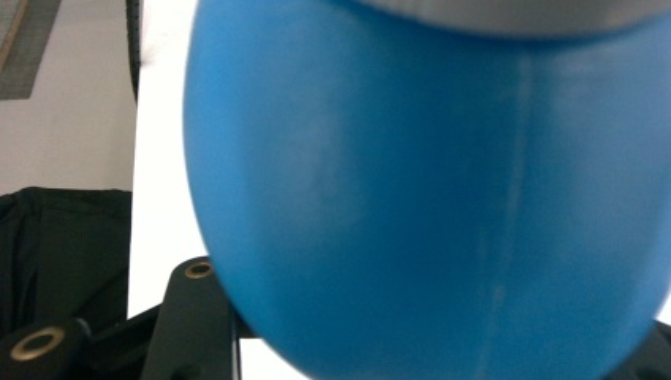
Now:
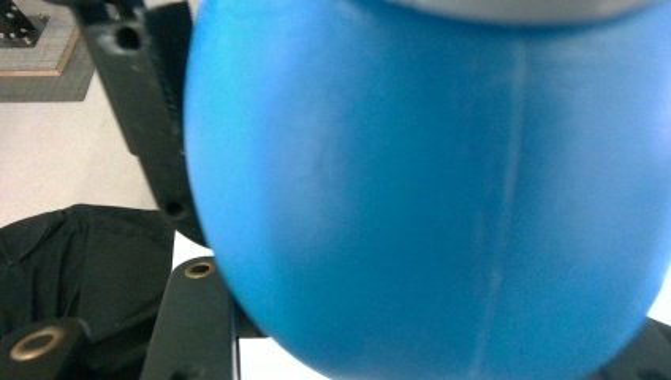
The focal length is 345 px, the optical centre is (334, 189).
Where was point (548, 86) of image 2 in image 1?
moved
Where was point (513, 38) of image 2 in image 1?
moved
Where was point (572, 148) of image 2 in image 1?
moved
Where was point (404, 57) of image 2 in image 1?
moved
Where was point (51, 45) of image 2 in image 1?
out of view
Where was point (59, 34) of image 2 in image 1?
out of view
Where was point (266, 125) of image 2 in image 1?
moved
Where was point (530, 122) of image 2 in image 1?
moved
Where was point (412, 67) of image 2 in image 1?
moved
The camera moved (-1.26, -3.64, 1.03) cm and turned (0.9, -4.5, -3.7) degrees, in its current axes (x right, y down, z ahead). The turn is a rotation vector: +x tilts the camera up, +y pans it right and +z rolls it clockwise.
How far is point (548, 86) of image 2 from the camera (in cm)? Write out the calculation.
Match in image 1: it moved, so can't triangulate
Depth by eye ~ 4.7 cm
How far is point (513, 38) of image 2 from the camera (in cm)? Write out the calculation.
Match in image 1: it moved, so can't triangulate
Depth by eye ~ 4.6 cm
